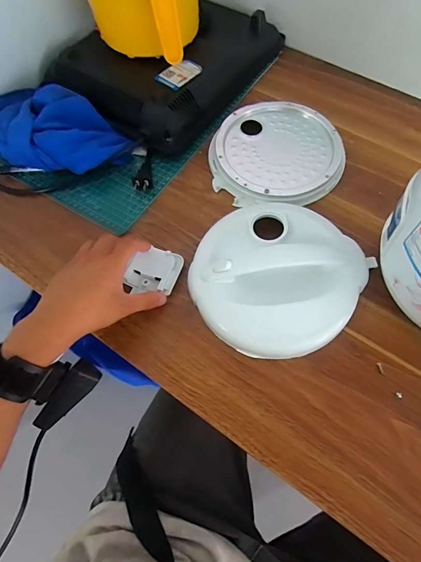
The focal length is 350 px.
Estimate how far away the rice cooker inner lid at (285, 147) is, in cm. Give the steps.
Edge pixels: (207, 155), (346, 155)
Actual size: about 20.4 cm
Size in pixels = 346 - 207 = 139 px
Depth = focal length * actual size / size in pixels = 350 * 20.4 / 139 = 51.4 cm
